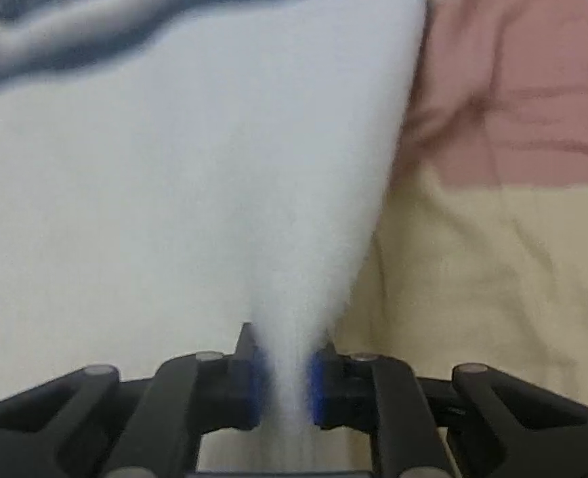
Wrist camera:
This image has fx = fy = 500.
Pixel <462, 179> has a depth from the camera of 23.4 centimeters.
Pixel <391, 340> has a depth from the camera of 21.2 centimeters.
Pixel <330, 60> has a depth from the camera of 21.7 centimeters.
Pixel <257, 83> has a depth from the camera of 22.1 centimeters.
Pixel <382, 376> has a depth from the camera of 9.1 centimeters.
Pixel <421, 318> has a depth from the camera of 21.4 centimeters.
